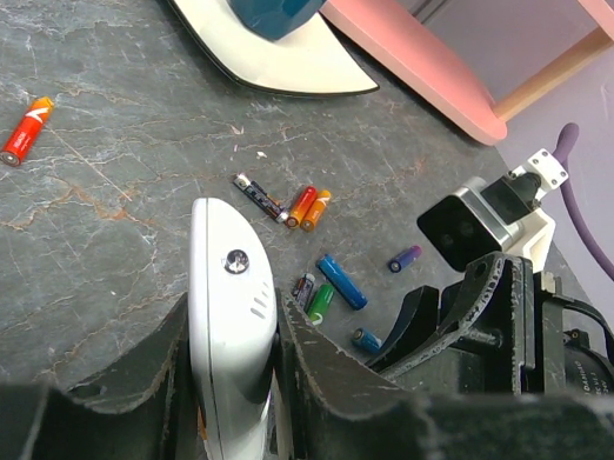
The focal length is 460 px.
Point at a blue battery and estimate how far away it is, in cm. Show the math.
Location: (328, 267)
Endpoints: (322, 259), (362, 306)
Size in the image = sqrt((362 - 322)^2 + (306 - 259)^2) = 62 px
Physical size ≈ 4.2 cm
Depth = focal length * physical size / size in the image = 460 * 4.2 / 62 = 31.2 cm
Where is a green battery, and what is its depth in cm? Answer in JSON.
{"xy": [324, 297], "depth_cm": 28.7}
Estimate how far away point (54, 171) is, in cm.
23.3
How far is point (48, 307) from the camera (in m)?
0.198
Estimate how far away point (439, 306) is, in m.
0.249
